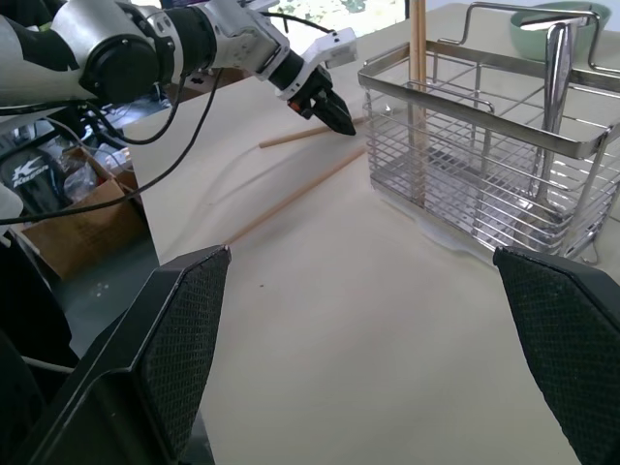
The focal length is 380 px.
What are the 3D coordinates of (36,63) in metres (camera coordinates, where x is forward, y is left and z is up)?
(0.286, 0.203, 0.129)

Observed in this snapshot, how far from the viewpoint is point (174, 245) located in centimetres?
42.8

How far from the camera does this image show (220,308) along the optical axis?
93mm

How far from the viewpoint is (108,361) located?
0.187 ft

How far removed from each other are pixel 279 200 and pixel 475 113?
253mm

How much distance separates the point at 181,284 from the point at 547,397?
0.079 meters

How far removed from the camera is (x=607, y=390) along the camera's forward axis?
0.063m

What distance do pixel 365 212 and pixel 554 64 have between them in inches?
8.28

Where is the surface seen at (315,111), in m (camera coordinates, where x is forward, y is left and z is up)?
(0.500, -0.014, 0.159)

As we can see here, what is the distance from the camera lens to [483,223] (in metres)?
0.312

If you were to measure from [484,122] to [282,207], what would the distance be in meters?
0.248

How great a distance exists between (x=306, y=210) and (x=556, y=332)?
361 mm

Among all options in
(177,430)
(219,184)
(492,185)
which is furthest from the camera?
(219,184)

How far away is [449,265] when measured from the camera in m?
0.336

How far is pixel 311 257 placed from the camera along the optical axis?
377 mm

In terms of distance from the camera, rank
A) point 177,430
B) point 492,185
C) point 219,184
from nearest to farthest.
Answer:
point 177,430 < point 492,185 < point 219,184

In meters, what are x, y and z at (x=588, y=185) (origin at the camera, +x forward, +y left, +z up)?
(0.228, -0.171, 0.029)

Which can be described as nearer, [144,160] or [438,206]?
[438,206]

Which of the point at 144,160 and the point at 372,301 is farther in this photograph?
the point at 144,160

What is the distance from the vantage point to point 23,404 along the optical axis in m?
0.247

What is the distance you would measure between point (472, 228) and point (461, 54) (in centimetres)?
14.7

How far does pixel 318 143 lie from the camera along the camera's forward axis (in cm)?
53.2

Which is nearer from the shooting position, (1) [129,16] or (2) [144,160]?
(1) [129,16]
